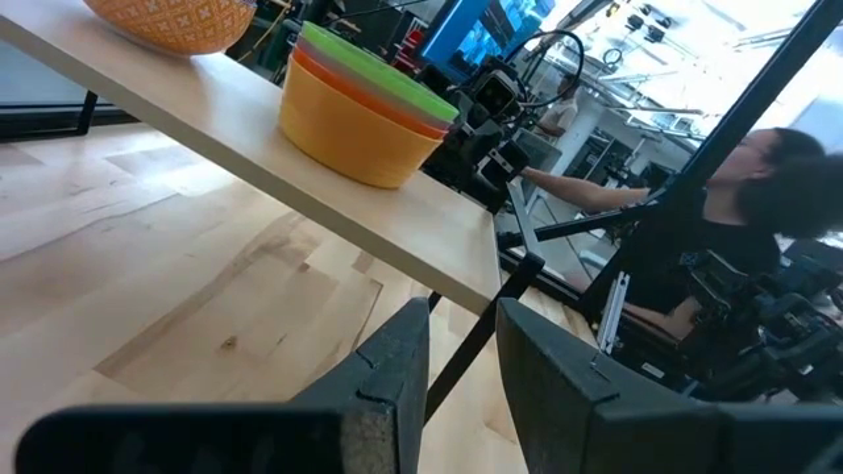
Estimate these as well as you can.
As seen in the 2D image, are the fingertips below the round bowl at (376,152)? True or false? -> True
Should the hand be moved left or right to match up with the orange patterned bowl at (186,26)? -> left
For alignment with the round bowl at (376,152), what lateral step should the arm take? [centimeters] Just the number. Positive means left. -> +4.1
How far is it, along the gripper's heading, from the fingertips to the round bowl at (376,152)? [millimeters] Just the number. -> 169
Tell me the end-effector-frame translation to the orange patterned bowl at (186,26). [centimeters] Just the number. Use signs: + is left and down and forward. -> (+16.6, -9.3, +20.9)
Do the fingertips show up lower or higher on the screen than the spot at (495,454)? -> Higher
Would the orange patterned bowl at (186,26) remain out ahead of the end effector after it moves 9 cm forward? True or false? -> True
